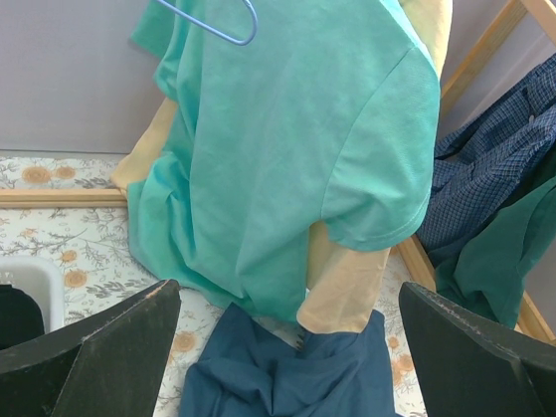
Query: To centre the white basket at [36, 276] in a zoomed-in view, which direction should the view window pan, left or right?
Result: left
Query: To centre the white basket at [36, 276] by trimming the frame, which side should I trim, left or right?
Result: right
